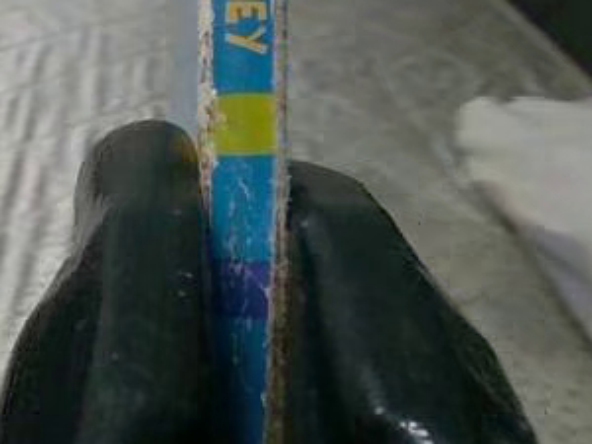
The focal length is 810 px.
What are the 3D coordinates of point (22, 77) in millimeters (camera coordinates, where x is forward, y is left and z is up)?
(878, 314, 165)

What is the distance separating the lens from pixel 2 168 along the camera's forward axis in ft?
2.414

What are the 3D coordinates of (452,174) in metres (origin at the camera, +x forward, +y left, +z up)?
(0.923, -0.171, 0.055)

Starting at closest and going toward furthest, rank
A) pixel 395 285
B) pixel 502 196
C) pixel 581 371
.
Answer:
pixel 395 285 < pixel 581 371 < pixel 502 196

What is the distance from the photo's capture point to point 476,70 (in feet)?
3.866

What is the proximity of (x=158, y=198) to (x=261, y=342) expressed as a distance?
0.052ft

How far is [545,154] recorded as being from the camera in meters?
0.818

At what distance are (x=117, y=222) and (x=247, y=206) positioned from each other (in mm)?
12

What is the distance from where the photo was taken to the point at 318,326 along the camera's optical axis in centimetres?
6.6

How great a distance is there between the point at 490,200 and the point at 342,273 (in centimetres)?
85.4

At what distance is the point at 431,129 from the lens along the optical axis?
3.286 feet

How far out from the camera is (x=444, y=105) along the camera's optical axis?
106.0cm

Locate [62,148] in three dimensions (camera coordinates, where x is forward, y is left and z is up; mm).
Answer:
(785, 237, 73)

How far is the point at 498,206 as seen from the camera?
84.8 cm

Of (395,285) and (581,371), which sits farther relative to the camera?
(581,371)

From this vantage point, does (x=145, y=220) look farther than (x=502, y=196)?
No

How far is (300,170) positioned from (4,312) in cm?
56.5

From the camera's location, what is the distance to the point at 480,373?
6.6cm

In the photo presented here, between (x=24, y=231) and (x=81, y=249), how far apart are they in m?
0.638

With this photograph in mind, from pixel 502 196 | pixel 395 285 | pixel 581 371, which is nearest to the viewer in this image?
pixel 395 285

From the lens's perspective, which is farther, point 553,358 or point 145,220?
point 553,358

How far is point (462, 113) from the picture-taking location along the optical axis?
920 millimetres

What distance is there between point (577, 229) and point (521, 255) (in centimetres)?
9.5
